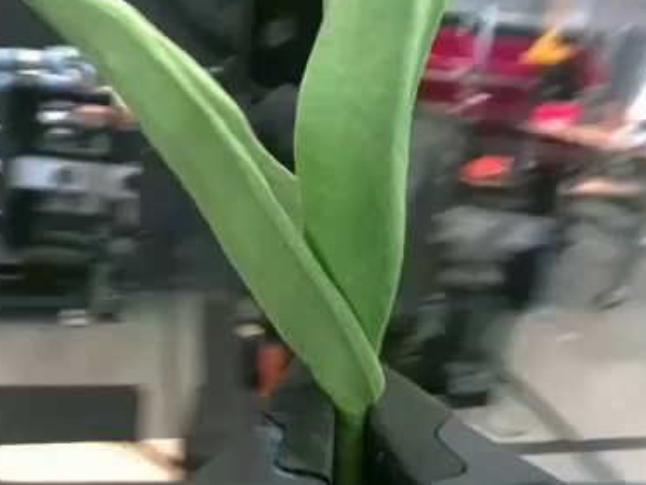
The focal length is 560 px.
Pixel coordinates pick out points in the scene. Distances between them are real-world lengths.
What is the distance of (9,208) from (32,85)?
536 millimetres

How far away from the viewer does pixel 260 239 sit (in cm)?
8.4

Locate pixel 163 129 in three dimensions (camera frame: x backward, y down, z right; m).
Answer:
(-0.082, -0.017, -0.024)

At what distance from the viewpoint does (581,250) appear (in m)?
4.382

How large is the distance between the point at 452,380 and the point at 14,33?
10.970 feet

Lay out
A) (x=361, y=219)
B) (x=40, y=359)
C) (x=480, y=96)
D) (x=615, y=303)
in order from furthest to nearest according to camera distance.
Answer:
(x=480, y=96)
(x=615, y=303)
(x=40, y=359)
(x=361, y=219)

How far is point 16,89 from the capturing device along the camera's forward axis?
2.240 metres

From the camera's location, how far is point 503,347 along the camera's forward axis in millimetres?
2426

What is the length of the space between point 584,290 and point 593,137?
3.255 ft

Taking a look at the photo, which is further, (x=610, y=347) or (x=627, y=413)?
(x=610, y=347)

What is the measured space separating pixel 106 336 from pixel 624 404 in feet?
7.719

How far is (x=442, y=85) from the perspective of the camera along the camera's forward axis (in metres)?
4.397

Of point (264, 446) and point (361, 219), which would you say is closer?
point (264, 446)

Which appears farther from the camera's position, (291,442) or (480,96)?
(480,96)

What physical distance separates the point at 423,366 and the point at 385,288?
2354 millimetres

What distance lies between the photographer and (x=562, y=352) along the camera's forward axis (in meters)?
2.950

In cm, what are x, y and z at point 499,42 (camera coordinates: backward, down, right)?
(-437.8, -150.4, 131.9)

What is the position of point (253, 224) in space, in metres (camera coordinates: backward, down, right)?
(-0.084, -0.003, -0.011)

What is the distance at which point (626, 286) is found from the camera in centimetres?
364.2

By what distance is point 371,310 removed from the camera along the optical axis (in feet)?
0.299

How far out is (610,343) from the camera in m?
3.101

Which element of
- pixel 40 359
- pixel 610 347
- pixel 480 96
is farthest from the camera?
pixel 480 96

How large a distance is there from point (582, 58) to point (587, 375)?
8.985 feet
